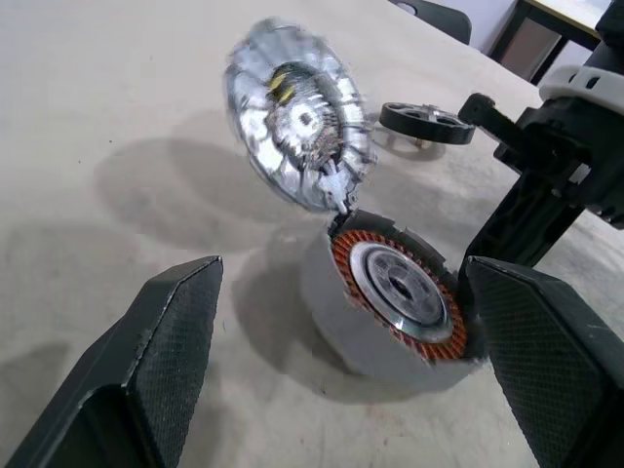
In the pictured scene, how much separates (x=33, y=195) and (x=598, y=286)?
0.962ft

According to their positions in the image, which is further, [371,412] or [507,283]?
[371,412]

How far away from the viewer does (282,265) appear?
0.15 metres

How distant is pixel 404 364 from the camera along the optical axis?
12.8 cm

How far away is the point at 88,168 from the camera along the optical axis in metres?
0.16

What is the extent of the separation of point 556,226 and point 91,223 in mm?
188

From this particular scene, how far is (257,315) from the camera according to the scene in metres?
0.14

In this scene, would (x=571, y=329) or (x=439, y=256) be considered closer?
(x=571, y=329)

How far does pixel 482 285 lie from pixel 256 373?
0.07 metres

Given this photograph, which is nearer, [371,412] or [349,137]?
[371,412]

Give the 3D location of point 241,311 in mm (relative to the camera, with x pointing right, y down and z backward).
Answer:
(-24, 25, -135)

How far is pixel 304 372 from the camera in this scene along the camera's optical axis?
12.6cm

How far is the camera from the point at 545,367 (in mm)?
70

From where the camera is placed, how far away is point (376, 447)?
11.8 centimetres

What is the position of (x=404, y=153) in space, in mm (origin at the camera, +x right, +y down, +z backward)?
(69, -64, -285)

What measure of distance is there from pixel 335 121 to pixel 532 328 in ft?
0.40

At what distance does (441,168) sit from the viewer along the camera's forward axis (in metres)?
0.29

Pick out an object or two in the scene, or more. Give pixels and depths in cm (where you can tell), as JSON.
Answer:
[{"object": "rotor", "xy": [426, 121]}, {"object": "lid", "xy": [294, 128]}, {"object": "housing", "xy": [395, 291], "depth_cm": 14.2}]
